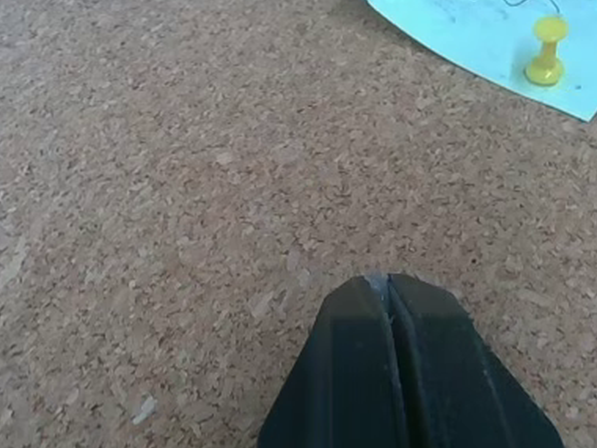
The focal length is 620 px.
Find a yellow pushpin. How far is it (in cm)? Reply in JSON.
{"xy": [544, 71], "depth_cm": 13.2}
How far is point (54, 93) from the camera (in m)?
0.144
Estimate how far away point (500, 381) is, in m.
0.074
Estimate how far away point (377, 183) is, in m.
0.121
